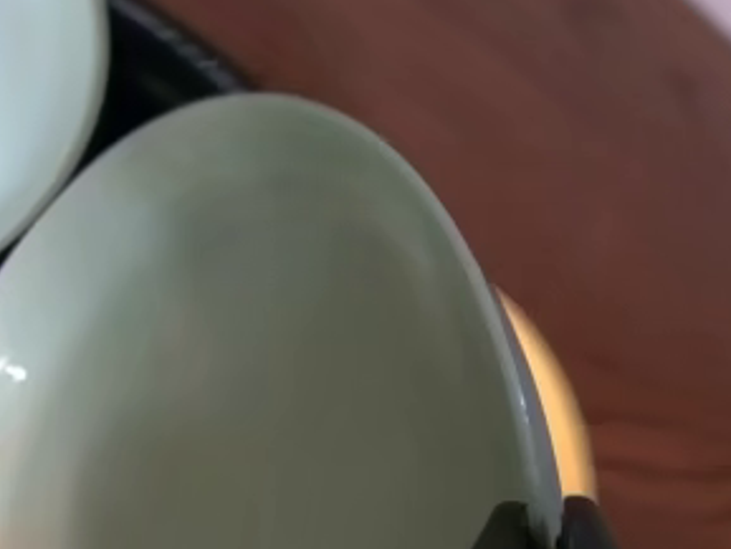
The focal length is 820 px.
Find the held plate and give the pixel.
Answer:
(213, 426)

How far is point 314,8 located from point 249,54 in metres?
0.044

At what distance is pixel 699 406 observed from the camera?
41.6 centimetres

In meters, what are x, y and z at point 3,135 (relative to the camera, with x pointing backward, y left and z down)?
(-0.272, 0.106, -0.042)

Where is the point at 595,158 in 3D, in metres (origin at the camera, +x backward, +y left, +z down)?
(-0.435, -0.126, -0.064)

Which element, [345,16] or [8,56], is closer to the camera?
[8,56]

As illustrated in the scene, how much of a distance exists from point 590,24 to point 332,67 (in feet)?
0.612

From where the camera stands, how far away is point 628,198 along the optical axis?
439 mm

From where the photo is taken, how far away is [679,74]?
19.68 inches

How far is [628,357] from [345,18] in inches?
8.39

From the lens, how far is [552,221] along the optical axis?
0.405 metres

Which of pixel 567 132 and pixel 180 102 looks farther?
pixel 567 132

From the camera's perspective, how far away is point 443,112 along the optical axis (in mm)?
391

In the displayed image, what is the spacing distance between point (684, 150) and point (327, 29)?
0.238 meters

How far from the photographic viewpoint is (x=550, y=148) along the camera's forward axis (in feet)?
1.377

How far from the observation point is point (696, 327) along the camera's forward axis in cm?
43.4

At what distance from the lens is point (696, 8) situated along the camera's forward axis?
53.5 cm
